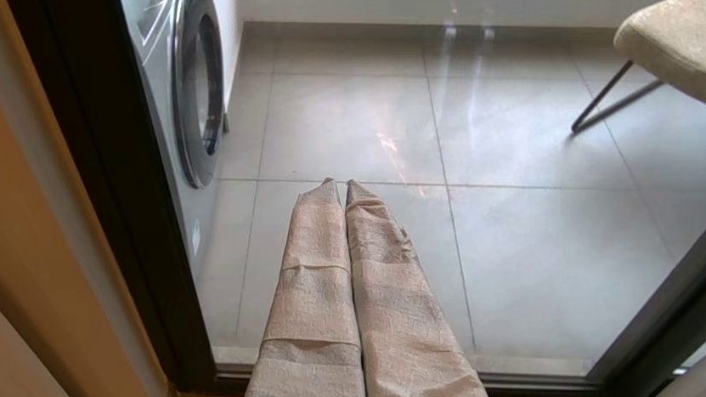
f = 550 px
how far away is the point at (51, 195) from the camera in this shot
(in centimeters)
Estimated at 64.4 cm.

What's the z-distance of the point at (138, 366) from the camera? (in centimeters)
Around 96.9 cm.

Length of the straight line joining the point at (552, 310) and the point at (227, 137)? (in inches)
Just about 43.5 in.

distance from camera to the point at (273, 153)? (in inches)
70.6 in or so.

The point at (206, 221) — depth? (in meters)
The point at (206, 221) sits about 1.466 m away.

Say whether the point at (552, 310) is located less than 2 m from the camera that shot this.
yep

